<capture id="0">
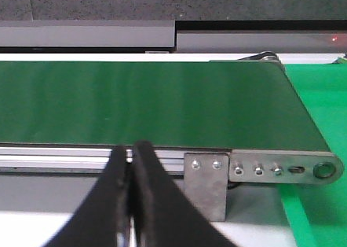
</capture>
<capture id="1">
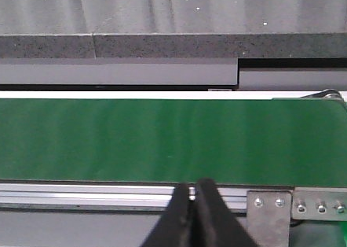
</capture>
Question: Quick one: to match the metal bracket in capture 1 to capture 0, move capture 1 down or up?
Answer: up

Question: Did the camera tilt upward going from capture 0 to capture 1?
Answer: yes

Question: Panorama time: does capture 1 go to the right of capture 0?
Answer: no

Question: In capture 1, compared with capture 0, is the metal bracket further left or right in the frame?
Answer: right

